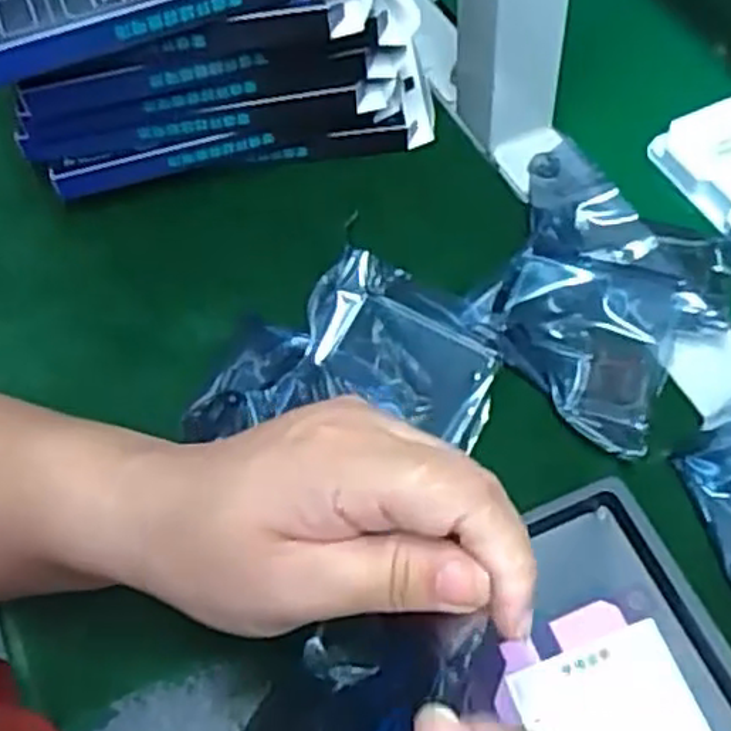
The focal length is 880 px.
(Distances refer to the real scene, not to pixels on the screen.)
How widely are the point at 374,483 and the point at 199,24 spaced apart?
0.826 feet

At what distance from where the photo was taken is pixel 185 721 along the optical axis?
0.32 metres

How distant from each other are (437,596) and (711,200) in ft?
1.02

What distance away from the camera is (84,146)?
0.44m

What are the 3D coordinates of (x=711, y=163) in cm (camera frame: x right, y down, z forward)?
(18.9, -11.0, 46.7)

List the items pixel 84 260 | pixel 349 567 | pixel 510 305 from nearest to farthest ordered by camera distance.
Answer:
pixel 349 567
pixel 510 305
pixel 84 260

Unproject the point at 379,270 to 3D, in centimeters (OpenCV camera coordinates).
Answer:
(0.7, -4.4, 40.3)

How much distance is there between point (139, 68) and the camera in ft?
1.32

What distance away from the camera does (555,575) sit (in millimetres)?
313

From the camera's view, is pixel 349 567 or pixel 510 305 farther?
pixel 510 305

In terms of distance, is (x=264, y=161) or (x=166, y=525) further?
(x=264, y=161)

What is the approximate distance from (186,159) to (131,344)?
103 mm

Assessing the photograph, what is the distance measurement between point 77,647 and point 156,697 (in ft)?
0.13

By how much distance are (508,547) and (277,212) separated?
30.2 centimetres

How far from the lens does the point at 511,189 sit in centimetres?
46.4

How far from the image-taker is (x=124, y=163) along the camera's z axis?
449 millimetres

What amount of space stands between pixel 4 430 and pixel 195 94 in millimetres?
198

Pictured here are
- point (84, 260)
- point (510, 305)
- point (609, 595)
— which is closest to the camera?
point (609, 595)

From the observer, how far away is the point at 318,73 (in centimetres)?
43.0

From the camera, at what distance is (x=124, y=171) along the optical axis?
452mm

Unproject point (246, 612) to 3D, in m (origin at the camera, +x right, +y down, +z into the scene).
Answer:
(-0.030, 0.063, 0.228)

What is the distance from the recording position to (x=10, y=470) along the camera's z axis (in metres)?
0.28

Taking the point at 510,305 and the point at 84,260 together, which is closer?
the point at 510,305
